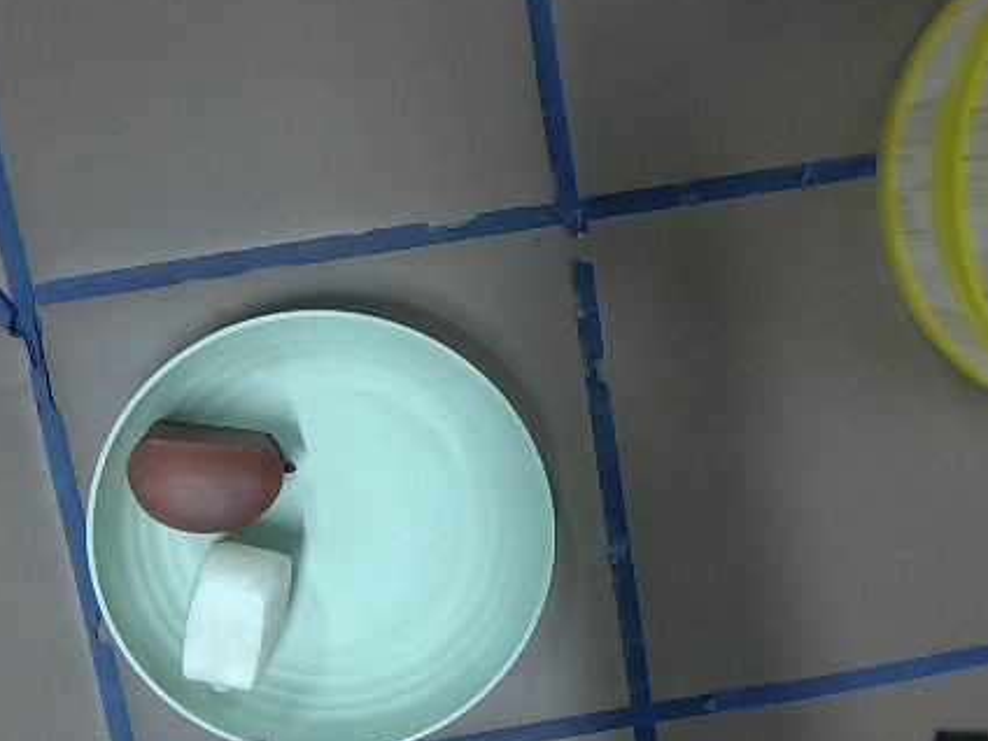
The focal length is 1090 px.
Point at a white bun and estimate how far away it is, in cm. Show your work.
Location: (238, 614)
Opposite edges: (219, 691), (252, 548)
Apparent size = √((252 − 219)² + (691 − 548)²) = 147 px
Physical size ≈ 6.3 cm
Depth = focal length × physical size ÷ apparent size = 1090 × 6.3 ÷ 147 = 46.7 cm
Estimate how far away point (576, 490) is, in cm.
50.7
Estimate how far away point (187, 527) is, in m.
0.460
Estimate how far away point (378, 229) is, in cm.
47.9
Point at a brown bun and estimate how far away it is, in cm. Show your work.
Location: (206, 478)
Opposite edges: (126, 469), (281, 488)
Apparent size = √((281 − 126)² + (488 − 469)²) = 156 px
Physical size ≈ 6.3 cm
Depth = focal length × physical size ÷ apparent size = 1090 × 6.3 ÷ 156 = 44.0 cm
